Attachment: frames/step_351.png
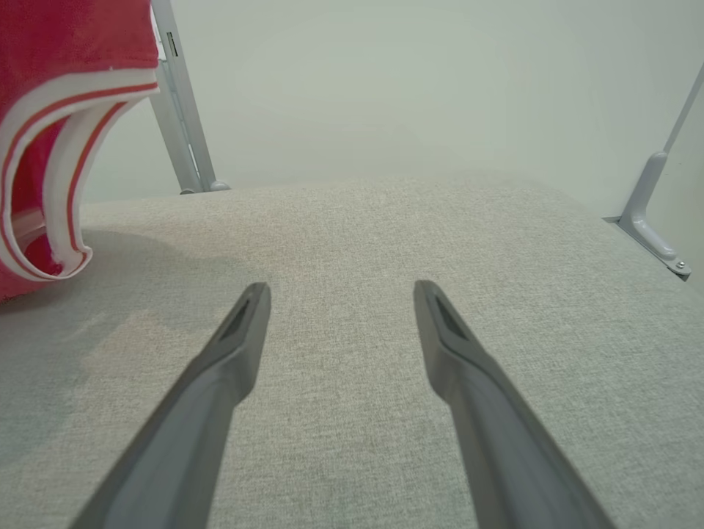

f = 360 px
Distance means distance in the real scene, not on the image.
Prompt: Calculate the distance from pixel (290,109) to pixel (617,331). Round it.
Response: 0.48 metres

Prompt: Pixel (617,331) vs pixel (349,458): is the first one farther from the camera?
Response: yep

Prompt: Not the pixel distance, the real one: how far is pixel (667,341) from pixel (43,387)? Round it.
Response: 0.38 metres

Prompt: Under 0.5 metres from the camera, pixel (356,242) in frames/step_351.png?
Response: yep

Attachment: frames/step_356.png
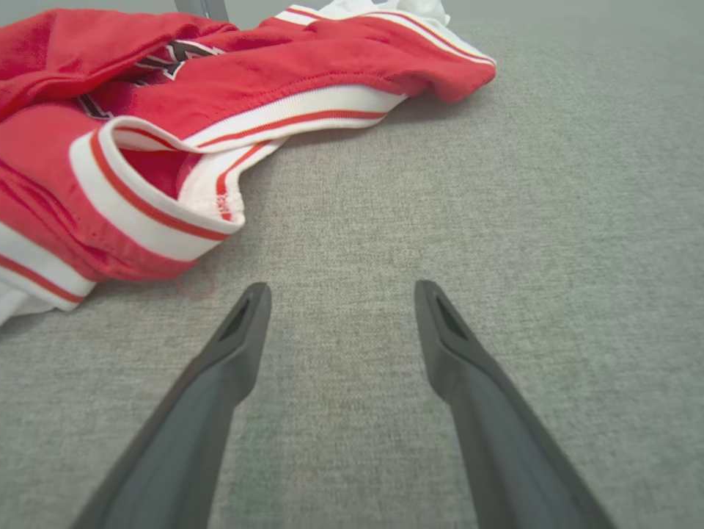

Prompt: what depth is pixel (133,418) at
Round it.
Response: 0.10 metres

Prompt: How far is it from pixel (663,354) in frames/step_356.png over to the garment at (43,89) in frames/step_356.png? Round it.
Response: 0.24 metres

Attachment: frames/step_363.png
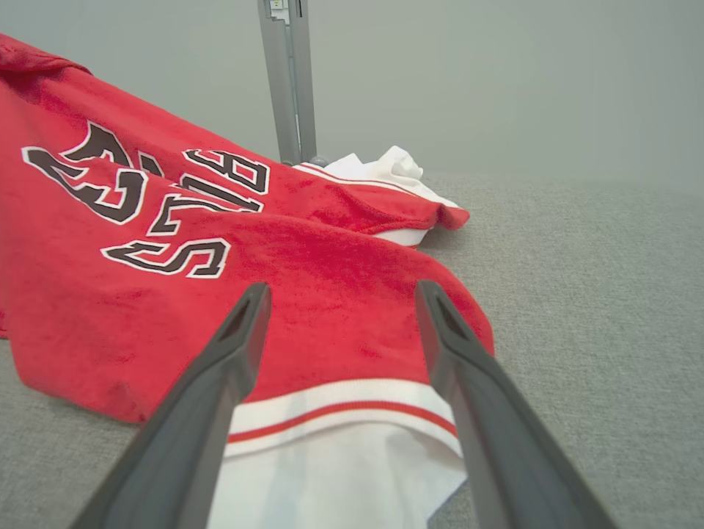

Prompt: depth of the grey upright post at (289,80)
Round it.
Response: 0.47 metres

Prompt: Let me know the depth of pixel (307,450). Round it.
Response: 0.15 metres

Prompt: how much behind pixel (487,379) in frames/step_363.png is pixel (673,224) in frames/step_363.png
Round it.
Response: 0.22 metres

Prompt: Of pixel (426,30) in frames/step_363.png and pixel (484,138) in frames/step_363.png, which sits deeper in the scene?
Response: pixel (484,138) in frames/step_363.png

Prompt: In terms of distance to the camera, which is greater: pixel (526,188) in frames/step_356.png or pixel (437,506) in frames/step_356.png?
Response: pixel (526,188) in frames/step_356.png

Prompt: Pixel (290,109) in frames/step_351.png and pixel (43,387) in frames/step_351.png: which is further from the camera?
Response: pixel (290,109) in frames/step_351.png

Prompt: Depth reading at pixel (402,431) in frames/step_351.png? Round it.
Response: 0.18 metres

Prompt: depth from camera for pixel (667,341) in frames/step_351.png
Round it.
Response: 0.24 metres

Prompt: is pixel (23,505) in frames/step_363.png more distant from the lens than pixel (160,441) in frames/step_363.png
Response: yep

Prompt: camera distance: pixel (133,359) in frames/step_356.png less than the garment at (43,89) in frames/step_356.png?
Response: yep

